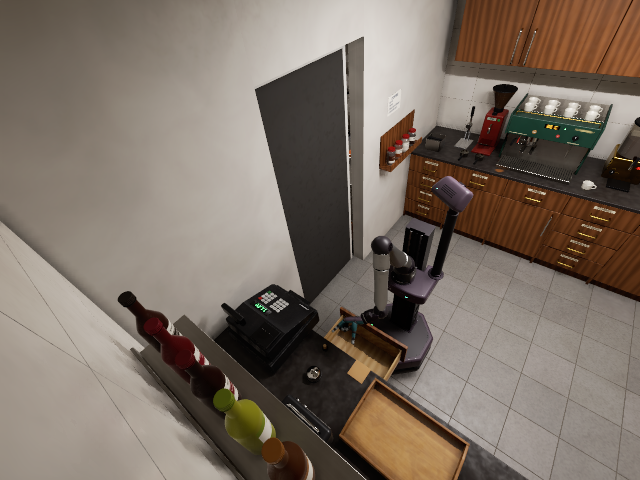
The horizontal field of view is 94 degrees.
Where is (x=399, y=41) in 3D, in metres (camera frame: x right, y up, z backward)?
(0.562, 1.404, -2.122)

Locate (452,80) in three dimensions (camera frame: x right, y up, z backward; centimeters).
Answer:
(132.6, 159.6, -300.3)

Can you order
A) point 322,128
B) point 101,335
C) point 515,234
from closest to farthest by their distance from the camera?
point 101,335, point 322,128, point 515,234

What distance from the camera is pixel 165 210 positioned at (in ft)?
4.038

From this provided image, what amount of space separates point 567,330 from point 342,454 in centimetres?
228.5

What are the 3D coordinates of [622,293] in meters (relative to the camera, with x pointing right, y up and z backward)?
(2.669, -0.472, -2.648)

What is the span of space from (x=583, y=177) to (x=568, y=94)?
28.01 inches

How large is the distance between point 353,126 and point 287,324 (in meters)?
1.511

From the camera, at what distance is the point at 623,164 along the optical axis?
91.48 inches

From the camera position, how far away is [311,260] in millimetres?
2598

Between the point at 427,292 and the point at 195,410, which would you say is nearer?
the point at 195,410

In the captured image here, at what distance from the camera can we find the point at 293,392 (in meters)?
1.523

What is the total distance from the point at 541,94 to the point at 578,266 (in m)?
1.562

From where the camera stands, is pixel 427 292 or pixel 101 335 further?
pixel 427 292

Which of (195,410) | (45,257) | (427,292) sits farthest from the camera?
(427,292)

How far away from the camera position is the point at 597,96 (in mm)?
2418

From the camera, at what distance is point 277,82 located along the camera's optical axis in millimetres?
1575

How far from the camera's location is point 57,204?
940mm

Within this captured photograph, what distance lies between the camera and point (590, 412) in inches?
81.69

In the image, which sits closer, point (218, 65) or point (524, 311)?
point (218, 65)

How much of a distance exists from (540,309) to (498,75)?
2141mm

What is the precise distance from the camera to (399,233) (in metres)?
3.470

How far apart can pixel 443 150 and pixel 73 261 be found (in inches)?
118.74
